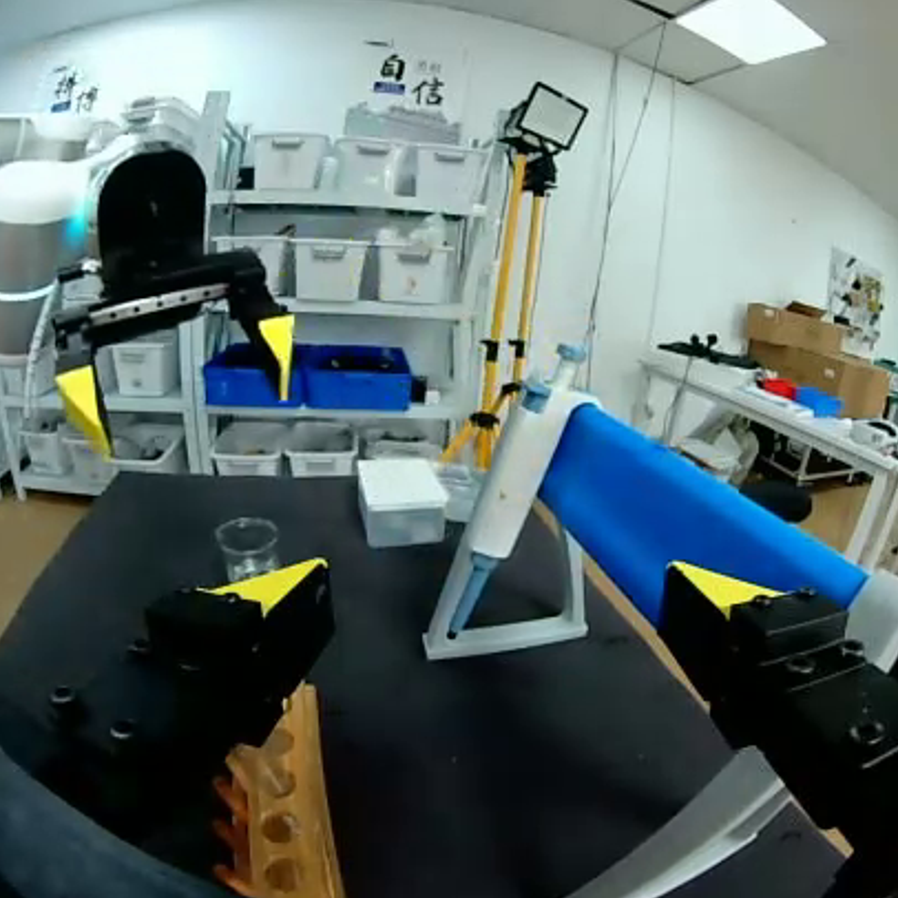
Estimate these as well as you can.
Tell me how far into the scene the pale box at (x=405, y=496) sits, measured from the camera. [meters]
Maybe 0.572m.
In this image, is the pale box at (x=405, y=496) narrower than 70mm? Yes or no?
no
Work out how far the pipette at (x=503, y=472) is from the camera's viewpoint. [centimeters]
28.6cm from the camera.
